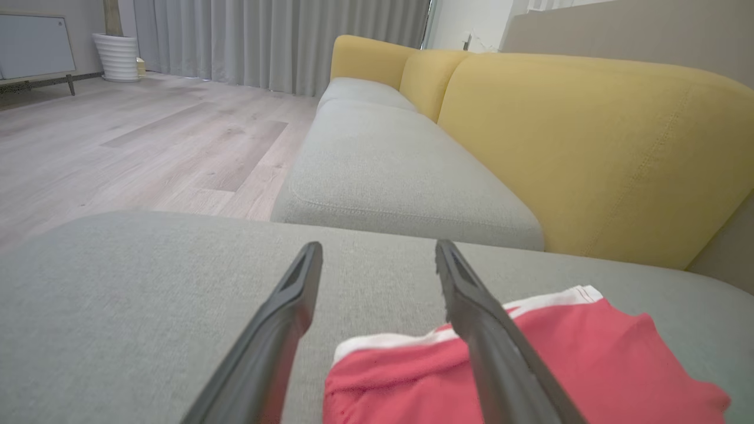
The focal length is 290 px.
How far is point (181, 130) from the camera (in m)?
1.67
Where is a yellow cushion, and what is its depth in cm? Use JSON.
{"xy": [614, 139], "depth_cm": 52.6}
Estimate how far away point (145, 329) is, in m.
0.21
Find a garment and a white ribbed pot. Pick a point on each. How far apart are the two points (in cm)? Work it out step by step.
Garment: at (399, 380), depth ~ 16.5 cm
White ribbed pot: at (116, 47), depth ~ 231.4 cm
Offset in the image plane ~ 273.8 cm
Depth offset = 231.4 - 16.5 = 214.9 cm
Distance = sqrt(offset in the image plane**2 + depth offset**2) = sqrt(273.8**2 + 214.9**2) = 348.1 cm
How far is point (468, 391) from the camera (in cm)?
16.6
